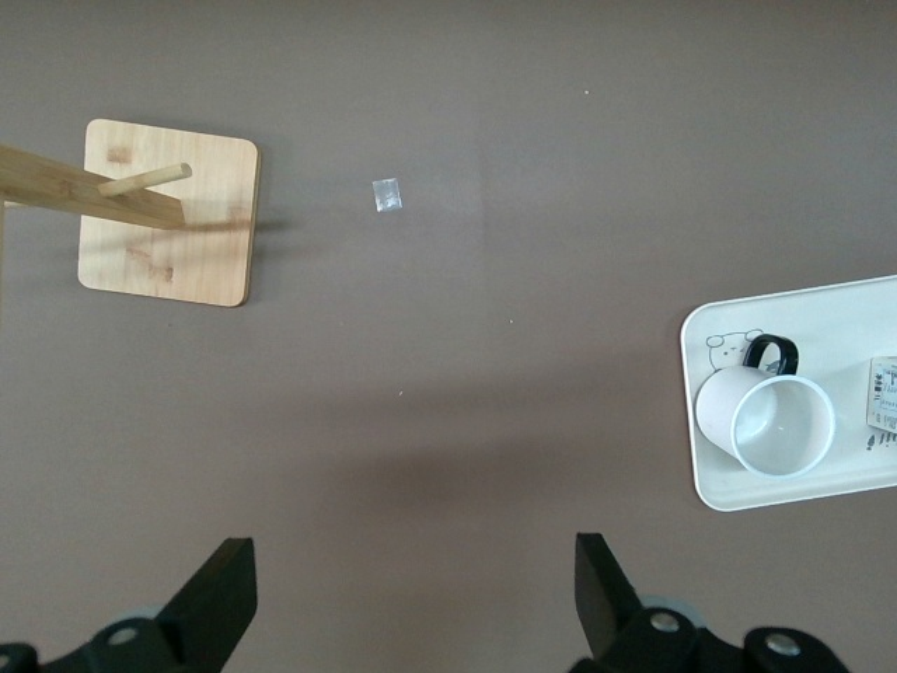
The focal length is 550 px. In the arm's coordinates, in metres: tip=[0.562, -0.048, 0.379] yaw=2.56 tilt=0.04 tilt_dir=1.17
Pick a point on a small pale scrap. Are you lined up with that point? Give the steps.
Small pale scrap: at (387, 196)
Going straight down, the gripper lands at: (440, 356)
Offset right in the picture ≈ -0.047 m
Offset up in the picture ≈ 0.157 m
Picture right, in the arm's axes = (cos(yaw), sin(yaw)) = (cos(2.56), sin(2.56)) = (-0.836, 0.549)
Picture up, in the arm's axes = (-sin(yaw), cos(yaw)) = (-0.549, -0.836)
Move = offset right × picture right + offset up × picture up = -0.047 × (-0.836, 0.549) + 0.157 × (-0.549, -0.836) = (-0.047, -0.157) m
Target = tip + move = (0.562, -0.048) + (-0.047, -0.157) = (0.515, -0.205) m
Distance to move = √((-0.047)² + (-0.157)²) = 0.164 m
Lined up (within 0.02 m)? 0.164 ≥ 0.02, so no
